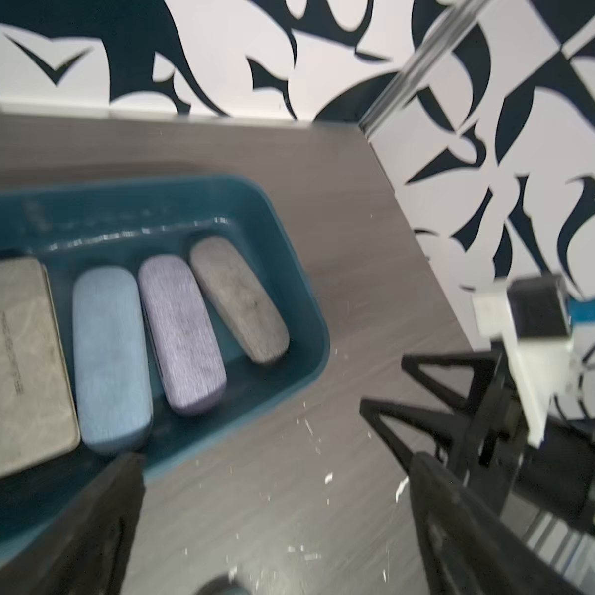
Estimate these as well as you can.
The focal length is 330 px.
Operator: How far from the camera would you say the flatter light blue case at (111, 370) is?
Robot: Approx. 11.2 inches
Operator: Where's the flatter light blue case at (111, 370) relative to the claw, left or right?
Robot: Left
Operator: Horizontal alignment with the beige case at (12, 370) requires moving which way, left or right?
Robot: Left
Operator: The beige case at (12, 370) — how far ahead of the fingertips along the approach axis?
Robot: Approx. 5.4 inches
